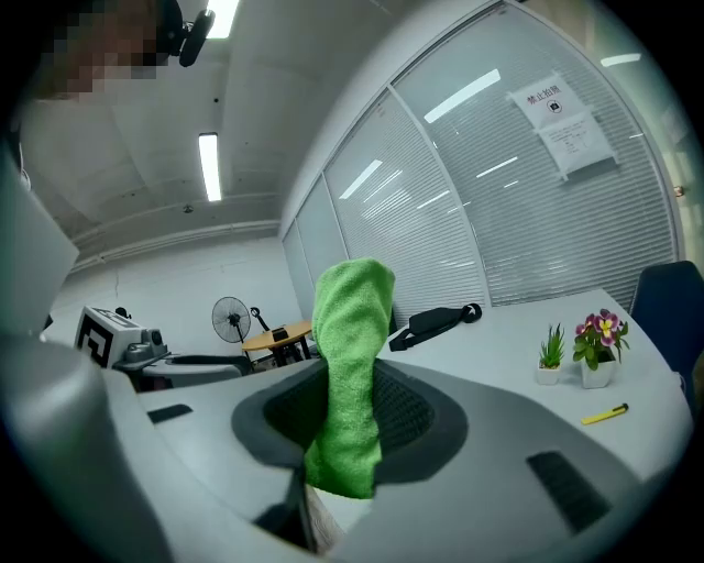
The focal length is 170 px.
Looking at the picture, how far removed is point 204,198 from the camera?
2055 mm

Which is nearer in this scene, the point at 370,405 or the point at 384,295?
the point at 370,405

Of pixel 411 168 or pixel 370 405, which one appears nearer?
pixel 370 405

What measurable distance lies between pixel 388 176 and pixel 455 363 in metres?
1.16

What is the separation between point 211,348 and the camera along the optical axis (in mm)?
2473

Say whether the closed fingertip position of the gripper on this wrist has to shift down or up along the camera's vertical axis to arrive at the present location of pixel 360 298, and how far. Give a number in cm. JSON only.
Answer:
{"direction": "up", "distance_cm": 4.0}

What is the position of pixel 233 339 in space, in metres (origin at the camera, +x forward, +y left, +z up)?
(2.372, 1.987, -1.038)

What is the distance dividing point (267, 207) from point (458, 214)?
365.3 centimetres

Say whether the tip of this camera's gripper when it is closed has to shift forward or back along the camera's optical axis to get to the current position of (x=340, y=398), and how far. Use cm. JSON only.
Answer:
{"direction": "back", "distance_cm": 2.0}

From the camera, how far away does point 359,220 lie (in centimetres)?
139.8

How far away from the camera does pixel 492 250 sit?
678mm

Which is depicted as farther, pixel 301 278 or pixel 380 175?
pixel 301 278

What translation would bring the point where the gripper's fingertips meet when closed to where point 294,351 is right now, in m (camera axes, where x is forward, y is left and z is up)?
(1.372, 0.542, -0.656)

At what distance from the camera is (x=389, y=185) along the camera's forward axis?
41.77 inches

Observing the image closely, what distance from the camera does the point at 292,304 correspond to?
3.40m

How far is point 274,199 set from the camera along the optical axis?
321.7cm

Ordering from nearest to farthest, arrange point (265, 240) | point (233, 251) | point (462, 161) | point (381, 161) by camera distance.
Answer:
point (462, 161), point (381, 161), point (233, 251), point (265, 240)

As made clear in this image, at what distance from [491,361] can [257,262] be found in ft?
12.21

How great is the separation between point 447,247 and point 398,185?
52.8 cm

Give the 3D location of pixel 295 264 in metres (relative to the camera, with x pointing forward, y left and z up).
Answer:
(3.028, 1.051, 0.258)

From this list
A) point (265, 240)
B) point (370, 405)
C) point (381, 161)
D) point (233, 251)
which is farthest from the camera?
point (265, 240)

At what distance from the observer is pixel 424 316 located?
2.673 ft

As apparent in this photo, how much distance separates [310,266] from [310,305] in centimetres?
75.7

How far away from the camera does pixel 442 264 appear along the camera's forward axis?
90.9 centimetres

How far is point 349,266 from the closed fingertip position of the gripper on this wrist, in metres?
0.06

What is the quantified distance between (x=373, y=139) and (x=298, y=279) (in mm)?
2588

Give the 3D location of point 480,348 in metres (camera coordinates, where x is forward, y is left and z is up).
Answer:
(0.443, -0.427, -0.232)
